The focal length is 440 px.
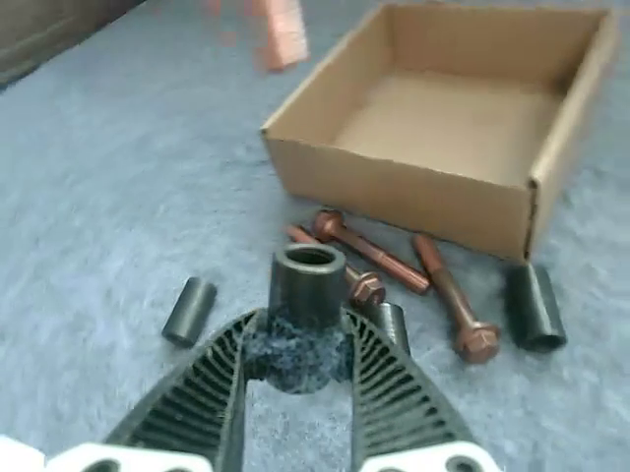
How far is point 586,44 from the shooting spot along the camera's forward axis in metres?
0.27

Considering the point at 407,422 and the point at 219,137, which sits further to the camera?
the point at 219,137

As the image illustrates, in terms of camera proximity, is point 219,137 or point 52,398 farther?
point 219,137

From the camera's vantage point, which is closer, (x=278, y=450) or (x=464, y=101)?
(x=278, y=450)

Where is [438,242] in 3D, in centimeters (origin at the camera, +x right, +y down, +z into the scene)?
(6.1, 0.3, 23.9)

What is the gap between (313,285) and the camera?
0.336ft

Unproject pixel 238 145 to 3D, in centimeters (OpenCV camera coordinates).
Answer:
(-6.8, -7.1, 34.6)

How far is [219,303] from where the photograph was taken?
248 millimetres

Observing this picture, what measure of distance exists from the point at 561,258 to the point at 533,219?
3.7cm

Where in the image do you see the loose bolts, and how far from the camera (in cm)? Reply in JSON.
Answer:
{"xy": [370, 252], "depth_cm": 23.6}

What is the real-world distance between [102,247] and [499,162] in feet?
0.86

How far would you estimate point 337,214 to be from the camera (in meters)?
0.25

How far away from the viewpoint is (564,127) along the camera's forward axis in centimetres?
19.5

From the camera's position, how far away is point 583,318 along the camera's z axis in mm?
194

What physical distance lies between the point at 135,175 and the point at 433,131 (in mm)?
231

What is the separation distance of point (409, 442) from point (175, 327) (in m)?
0.17

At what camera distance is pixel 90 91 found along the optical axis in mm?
481

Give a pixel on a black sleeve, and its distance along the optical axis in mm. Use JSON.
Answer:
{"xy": [308, 283], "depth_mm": 102}

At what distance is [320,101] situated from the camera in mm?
288
